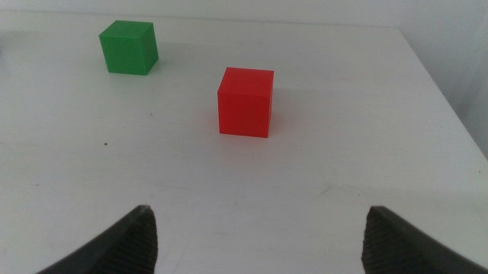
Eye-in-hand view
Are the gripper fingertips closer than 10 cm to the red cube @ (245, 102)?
no
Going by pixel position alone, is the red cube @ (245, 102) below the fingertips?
no
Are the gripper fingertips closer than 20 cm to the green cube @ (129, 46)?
no
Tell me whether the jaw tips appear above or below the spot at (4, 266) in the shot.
above
